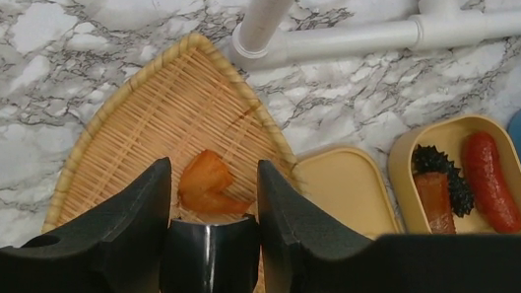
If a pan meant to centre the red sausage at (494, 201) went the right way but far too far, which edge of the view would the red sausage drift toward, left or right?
left
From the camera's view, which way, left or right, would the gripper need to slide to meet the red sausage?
right
